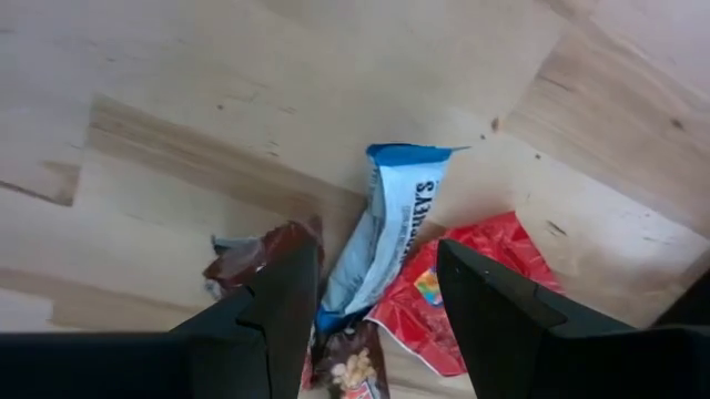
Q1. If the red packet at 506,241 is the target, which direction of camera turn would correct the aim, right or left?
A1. right

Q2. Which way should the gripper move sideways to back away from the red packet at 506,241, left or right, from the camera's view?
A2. left

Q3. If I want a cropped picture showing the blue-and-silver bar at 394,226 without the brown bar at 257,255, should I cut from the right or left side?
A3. left

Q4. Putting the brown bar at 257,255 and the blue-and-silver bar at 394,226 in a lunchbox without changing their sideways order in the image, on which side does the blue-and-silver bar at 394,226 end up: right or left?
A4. right

